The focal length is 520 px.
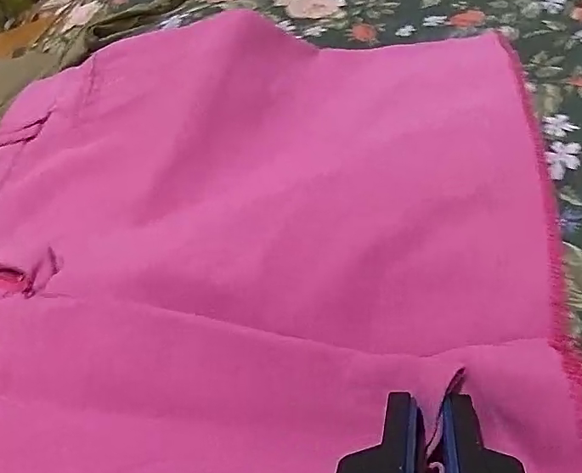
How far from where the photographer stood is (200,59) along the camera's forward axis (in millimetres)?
253

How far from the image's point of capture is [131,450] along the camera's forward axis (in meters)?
0.122

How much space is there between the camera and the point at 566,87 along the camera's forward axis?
7.72 inches

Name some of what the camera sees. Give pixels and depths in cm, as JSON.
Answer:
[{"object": "pants", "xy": [235, 197], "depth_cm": 18.9}]

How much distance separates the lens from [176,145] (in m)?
0.219

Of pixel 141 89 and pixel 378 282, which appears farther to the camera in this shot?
pixel 141 89

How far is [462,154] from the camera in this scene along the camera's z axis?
0.571 ft

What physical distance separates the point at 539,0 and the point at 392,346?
25.9cm

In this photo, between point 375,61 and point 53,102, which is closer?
point 375,61

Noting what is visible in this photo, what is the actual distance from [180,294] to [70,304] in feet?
0.128

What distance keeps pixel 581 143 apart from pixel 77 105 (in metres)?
0.253

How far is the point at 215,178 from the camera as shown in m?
0.207

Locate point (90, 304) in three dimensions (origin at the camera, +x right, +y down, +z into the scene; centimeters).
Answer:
(-6.5, 2.0, 15.8)

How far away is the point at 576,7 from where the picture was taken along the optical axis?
0.848 feet

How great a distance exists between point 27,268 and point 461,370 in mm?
159

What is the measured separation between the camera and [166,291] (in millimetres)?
160

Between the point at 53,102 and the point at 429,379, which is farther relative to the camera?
the point at 53,102

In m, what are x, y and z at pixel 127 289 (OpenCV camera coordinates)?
(-0.053, 0.016, 0.163)
